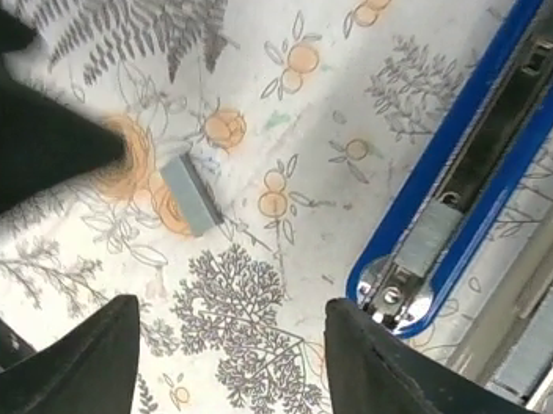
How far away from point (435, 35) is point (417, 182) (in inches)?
2.18

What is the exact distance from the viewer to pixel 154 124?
27.7 cm

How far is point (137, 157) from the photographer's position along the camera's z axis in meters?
0.282

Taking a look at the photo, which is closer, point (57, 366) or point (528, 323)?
point (57, 366)

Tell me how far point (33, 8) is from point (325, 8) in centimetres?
14.4

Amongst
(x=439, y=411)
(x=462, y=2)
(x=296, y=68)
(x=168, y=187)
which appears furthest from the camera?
(x=168, y=187)

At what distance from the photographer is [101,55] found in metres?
0.283

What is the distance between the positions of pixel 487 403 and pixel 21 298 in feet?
0.920

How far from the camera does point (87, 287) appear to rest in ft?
0.974

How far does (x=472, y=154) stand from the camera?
0.685ft

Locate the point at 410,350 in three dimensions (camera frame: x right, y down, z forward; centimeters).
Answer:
(2.3, 2.5, 10.7)

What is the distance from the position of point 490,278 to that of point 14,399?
0.196 m

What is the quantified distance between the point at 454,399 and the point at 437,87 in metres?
0.173

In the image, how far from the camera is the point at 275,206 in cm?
26.2

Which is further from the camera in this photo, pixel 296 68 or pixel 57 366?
pixel 296 68

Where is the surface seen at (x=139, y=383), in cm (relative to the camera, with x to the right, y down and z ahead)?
(-6.7, 8.6, 29.2)

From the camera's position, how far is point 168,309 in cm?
28.4

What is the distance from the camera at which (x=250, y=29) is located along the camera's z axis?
0.259 meters

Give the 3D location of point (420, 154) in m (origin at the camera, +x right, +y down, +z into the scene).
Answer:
(0.055, -0.020, 0.242)

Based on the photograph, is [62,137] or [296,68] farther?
[296,68]

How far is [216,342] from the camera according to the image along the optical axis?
10.91 inches

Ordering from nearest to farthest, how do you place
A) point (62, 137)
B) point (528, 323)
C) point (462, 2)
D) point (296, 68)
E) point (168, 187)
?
point (62, 137), point (528, 323), point (462, 2), point (296, 68), point (168, 187)

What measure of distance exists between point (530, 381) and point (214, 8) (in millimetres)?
190
